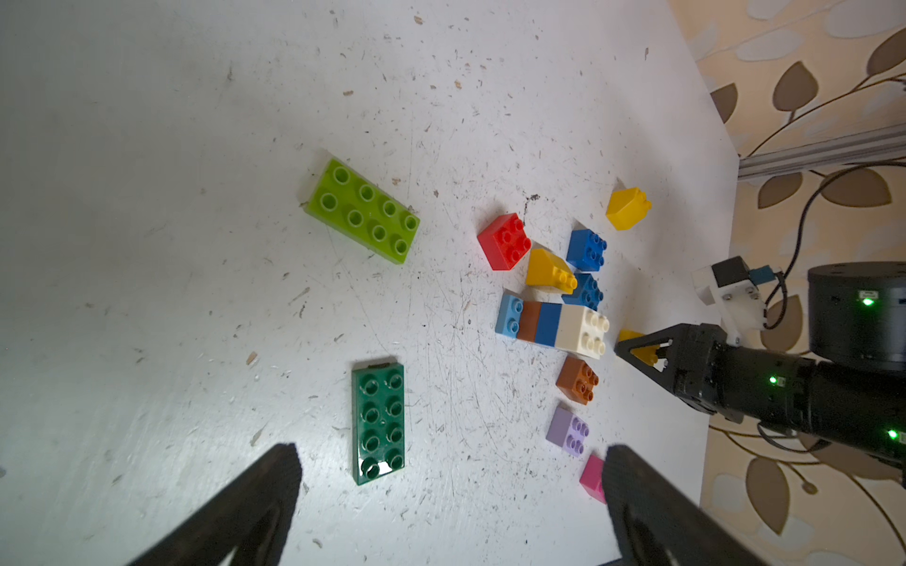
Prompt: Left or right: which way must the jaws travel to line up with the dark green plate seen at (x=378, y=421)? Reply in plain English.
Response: To bring the tool in line with the dark green plate seen at (x=378, y=421), nudge it left.

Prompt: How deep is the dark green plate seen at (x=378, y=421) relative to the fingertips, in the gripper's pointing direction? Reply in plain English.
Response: The approach depth from the fingertips to the dark green plate seen at (x=378, y=421) is about 0.075 meters.

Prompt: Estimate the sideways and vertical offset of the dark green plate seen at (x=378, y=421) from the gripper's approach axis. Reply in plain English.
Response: In the gripper's own frame, pointing the fingers straight at the dark green plate seen at (x=378, y=421) calls for a shift of 0.045 meters to the left and 0.071 meters down.

